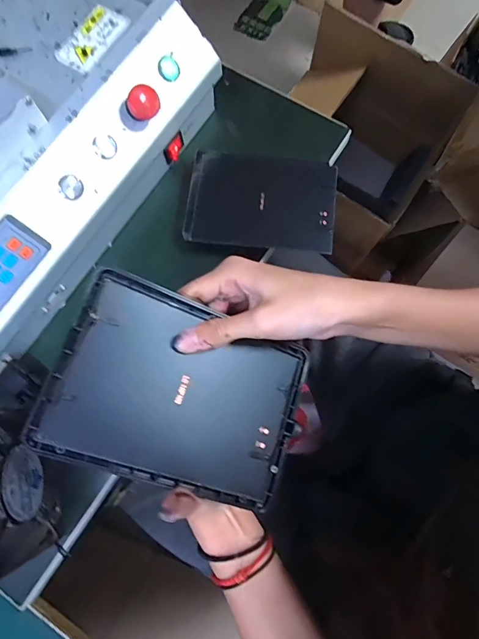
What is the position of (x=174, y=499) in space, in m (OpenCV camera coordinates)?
(-0.036, 0.100, 0.217)

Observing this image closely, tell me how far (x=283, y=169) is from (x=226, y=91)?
0.423ft

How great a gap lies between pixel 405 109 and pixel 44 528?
0.92m

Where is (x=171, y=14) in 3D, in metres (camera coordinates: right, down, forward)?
(-0.063, -0.284, 0.363)

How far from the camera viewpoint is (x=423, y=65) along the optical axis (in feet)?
2.27

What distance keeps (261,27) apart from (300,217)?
141.6 cm

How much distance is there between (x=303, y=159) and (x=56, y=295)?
1.006 feet

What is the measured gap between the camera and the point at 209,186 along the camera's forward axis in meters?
0.41

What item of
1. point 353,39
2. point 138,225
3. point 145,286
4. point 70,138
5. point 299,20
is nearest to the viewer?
point 145,286

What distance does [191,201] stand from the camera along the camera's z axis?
1.367ft

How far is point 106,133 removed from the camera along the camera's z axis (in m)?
0.35

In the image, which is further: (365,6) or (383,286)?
(365,6)

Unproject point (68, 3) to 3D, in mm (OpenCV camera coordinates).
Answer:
(-161, -297, 367)

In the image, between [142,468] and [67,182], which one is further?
[67,182]

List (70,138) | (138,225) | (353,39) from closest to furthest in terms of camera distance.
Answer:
(70,138)
(138,225)
(353,39)

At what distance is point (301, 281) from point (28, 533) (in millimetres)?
312

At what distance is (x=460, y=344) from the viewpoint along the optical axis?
1.019ft

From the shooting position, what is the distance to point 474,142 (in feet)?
1.75

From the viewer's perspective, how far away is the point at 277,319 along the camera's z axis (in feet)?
0.83

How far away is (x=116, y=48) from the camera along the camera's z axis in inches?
13.89

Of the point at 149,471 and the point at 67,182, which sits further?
the point at 67,182

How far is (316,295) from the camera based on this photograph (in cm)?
25.8

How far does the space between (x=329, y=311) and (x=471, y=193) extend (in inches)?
17.33
